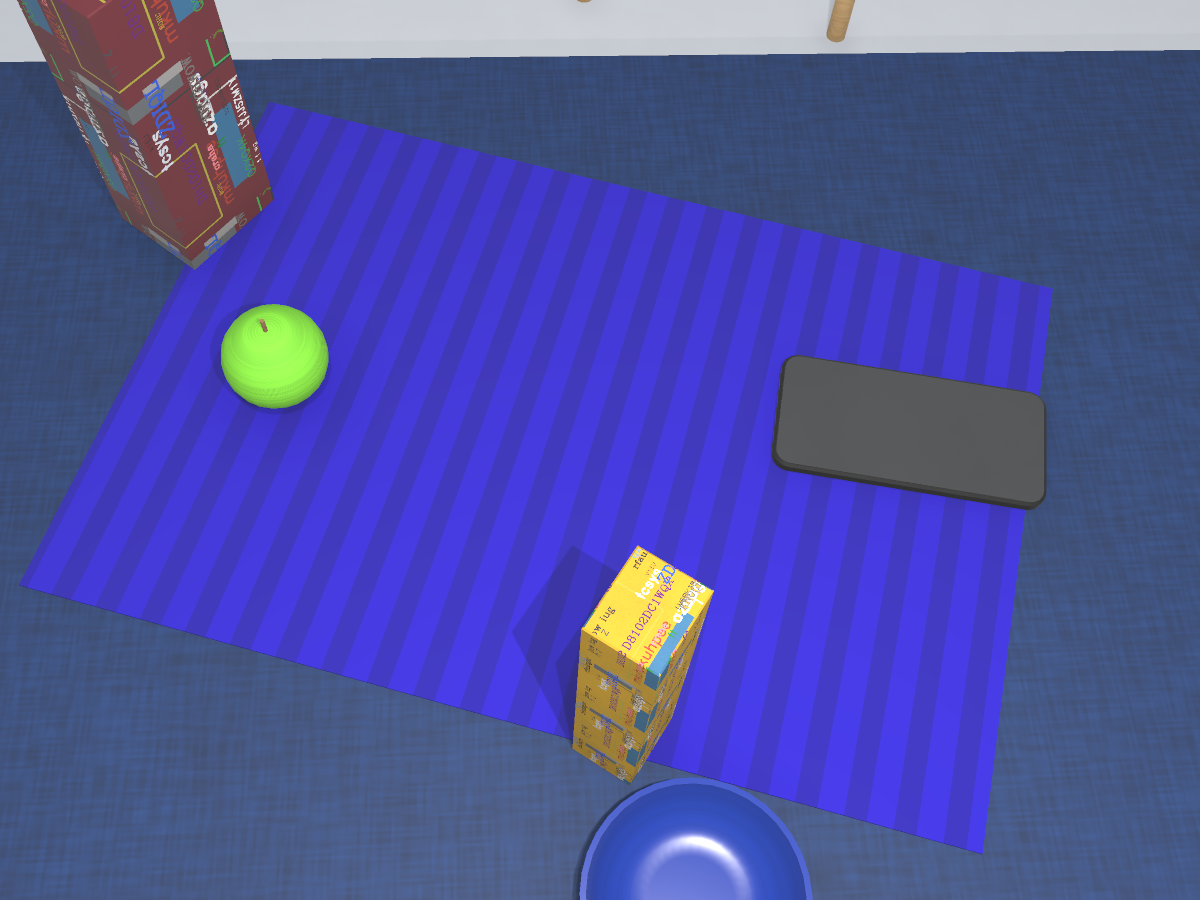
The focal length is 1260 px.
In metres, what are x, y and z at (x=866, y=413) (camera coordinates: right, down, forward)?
(0.159, -0.022, 0.750)

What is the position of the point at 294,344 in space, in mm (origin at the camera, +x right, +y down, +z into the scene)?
(-171, -59, 706)

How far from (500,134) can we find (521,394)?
203 millimetres

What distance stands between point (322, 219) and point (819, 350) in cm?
32.8

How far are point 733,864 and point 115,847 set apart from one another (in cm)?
31.0

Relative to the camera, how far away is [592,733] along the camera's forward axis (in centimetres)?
61.0

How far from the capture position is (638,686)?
508 mm

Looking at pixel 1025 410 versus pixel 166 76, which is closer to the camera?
pixel 166 76

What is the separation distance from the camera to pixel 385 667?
2.220ft

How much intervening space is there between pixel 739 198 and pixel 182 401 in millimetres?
376

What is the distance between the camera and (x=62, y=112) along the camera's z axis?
2.767 ft

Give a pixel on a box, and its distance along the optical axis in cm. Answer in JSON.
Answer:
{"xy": [635, 662], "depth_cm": 48.5}

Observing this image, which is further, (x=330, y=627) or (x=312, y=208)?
(x=312, y=208)

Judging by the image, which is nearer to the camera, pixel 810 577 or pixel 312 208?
pixel 810 577

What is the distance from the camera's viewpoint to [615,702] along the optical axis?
545 mm

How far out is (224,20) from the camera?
6.027 ft

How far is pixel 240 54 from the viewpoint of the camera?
1808 millimetres

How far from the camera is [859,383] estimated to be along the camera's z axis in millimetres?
759
